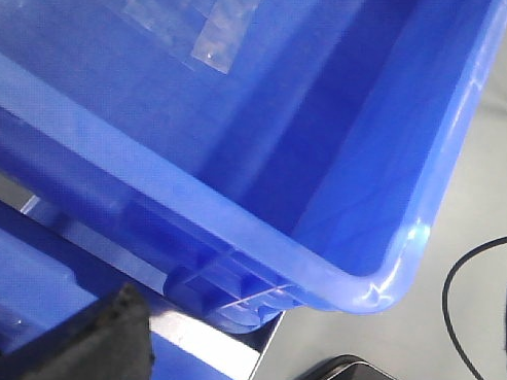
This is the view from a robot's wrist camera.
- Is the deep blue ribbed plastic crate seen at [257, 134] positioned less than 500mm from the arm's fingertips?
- yes
